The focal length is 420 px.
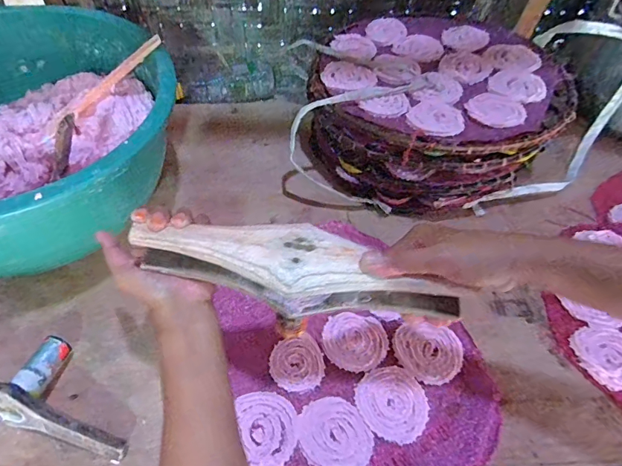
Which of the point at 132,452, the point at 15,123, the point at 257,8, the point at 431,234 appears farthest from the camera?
the point at 257,8

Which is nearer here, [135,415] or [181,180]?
[135,415]

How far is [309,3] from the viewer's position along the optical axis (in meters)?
0.84

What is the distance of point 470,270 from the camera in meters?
0.33

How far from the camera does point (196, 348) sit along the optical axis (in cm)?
37.2

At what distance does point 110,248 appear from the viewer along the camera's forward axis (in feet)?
1.30

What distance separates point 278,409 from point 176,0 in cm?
78.1

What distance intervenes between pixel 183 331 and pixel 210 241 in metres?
0.09

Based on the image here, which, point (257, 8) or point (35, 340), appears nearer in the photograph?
point (35, 340)

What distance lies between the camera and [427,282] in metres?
0.34

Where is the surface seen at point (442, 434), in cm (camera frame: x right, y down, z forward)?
(14.2, 22.2, 47.6)

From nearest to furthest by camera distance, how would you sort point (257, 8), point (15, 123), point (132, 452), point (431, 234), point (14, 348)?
point (431, 234) < point (132, 452) < point (14, 348) < point (15, 123) < point (257, 8)

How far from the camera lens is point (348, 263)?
13.55 inches

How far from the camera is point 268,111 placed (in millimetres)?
806

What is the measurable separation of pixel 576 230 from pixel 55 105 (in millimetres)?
821

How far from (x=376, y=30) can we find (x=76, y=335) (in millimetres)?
688

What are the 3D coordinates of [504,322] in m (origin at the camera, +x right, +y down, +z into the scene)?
(0.249, 0.117, 0.575)

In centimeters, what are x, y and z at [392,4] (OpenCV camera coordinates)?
(16.0, -46.3, 86.9)

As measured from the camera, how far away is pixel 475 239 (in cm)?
35.8

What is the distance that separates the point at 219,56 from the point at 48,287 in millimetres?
612

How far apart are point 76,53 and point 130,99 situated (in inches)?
6.65

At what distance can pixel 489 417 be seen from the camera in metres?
0.50

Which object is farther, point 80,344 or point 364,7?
point 364,7
